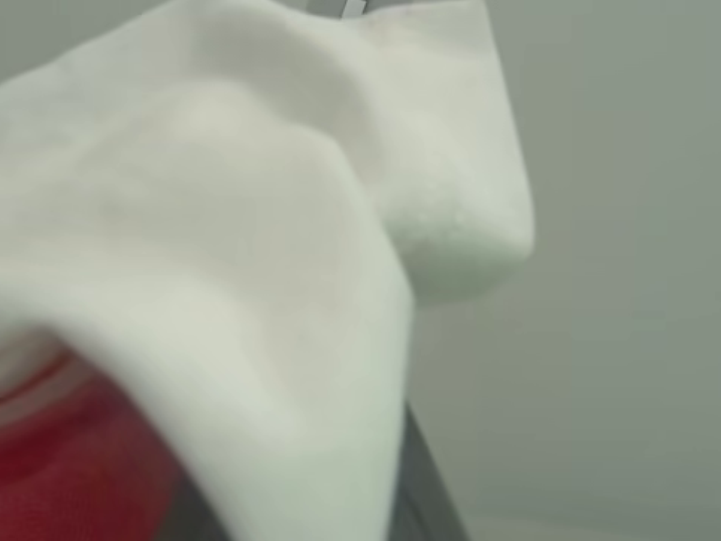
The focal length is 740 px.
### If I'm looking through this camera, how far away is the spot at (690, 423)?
968mm

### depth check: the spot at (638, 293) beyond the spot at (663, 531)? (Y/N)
N

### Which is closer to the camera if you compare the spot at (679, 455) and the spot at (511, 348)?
the spot at (511, 348)

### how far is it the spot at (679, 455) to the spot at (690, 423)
49mm

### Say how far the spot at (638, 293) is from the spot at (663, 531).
388mm

